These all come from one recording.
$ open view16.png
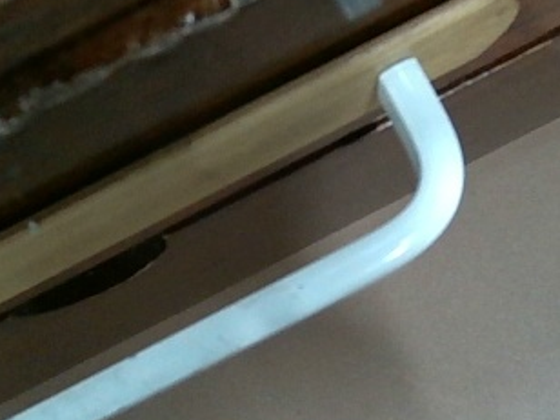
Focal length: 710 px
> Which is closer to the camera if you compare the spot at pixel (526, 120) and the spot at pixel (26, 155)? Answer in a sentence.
Checking the spot at pixel (526, 120) against the spot at pixel (26, 155), the one with less depth is the spot at pixel (26, 155).
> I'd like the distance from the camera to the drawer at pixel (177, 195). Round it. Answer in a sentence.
The estimated depth of the drawer at pixel (177, 195) from the camera is 13cm.
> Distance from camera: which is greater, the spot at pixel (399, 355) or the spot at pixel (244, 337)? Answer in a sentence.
Of the spot at pixel (399, 355) and the spot at pixel (244, 337), the camera is farther from the spot at pixel (399, 355).
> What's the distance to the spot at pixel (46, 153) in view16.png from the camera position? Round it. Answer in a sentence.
The distance from the camera to the spot at pixel (46, 153) in view16.png is 10cm.
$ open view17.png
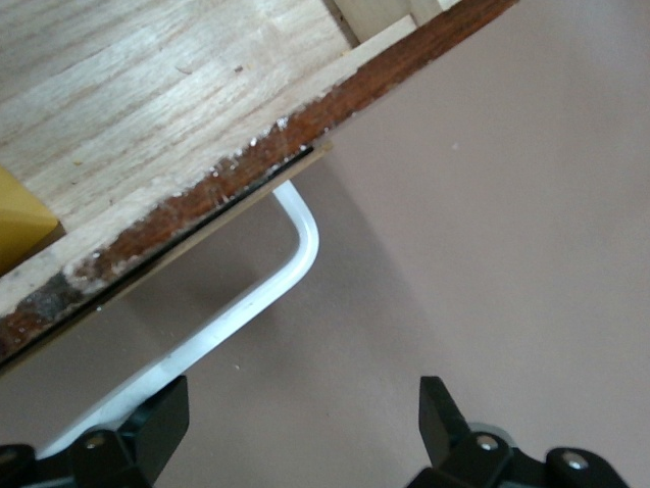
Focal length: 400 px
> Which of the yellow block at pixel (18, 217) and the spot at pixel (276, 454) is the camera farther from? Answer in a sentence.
Of the yellow block at pixel (18, 217) and the spot at pixel (276, 454), the camera is farther from the spot at pixel (276, 454).
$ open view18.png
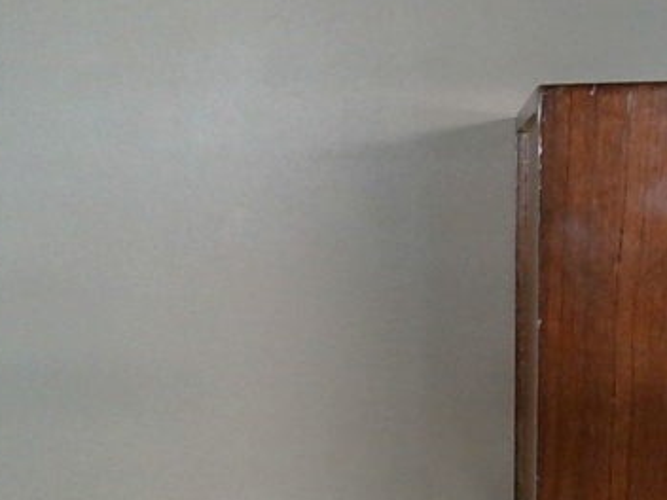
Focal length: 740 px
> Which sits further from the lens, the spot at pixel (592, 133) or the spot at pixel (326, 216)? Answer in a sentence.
Comparing how far the spot at pixel (326, 216) and the spot at pixel (592, 133) are from the camera, the farther is the spot at pixel (326, 216).
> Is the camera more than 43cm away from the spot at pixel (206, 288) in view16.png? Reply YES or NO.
NO.
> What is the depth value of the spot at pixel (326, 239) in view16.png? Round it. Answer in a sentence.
The distance between the lens and the spot at pixel (326, 239) in view16.png is 27cm.
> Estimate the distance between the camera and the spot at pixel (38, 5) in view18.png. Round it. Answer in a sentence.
The camera is separated from the spot at pixel (38, 5) in view18.png by 61cm.
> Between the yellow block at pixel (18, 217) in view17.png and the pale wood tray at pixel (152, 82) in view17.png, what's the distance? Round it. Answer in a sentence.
From the yellow block at pixel (18, 217) in view17.png to the pale wood tray at pixel (152, 82) in view17.png it is 7cm.
